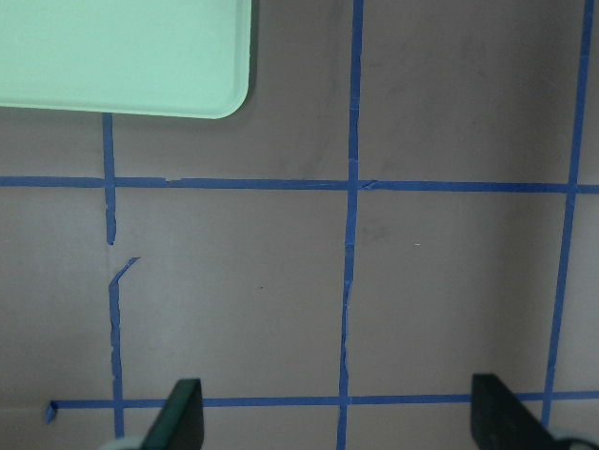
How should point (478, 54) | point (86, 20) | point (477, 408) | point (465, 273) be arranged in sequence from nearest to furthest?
point (477, 408), point (86, 20), point (478, 54), point (465, 273)

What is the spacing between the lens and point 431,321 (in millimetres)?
480

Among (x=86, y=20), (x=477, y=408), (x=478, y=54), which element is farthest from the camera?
(x=478, y=54)

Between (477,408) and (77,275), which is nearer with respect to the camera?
(477,408)

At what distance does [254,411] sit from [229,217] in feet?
0.703

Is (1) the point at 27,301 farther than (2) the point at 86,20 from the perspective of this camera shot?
Yes

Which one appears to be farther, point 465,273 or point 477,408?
point 465,273

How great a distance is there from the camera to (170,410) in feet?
0.405

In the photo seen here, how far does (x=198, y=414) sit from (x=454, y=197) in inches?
15.15

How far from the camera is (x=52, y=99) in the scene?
0.420m

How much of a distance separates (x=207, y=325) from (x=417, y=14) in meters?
0.378

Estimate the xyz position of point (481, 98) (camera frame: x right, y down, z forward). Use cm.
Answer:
(18.4, -12.8, 44.8)

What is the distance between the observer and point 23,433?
0.469 m

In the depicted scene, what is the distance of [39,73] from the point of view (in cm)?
41.6

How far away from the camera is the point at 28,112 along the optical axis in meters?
0.423

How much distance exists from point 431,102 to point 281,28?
0.544ft

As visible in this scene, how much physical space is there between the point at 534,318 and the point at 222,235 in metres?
0.354

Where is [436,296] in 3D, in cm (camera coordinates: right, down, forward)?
(14.8, 7.7, 47.6)

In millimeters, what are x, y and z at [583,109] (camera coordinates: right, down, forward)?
(294, -120, 456)

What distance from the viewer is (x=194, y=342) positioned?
46.6 cm

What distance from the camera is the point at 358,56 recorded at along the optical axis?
1.427 ft

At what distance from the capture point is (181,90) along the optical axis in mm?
427

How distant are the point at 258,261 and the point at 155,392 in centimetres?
18.0
